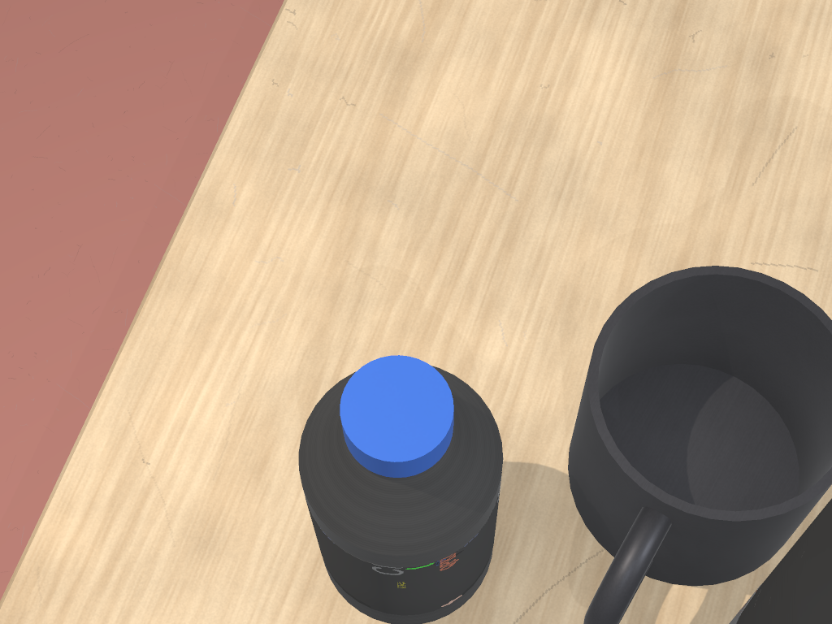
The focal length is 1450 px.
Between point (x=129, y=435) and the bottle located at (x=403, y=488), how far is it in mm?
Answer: 157
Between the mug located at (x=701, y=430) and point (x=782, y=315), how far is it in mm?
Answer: 63
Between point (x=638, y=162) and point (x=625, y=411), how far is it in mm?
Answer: 104
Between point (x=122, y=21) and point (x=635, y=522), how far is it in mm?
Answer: 1134
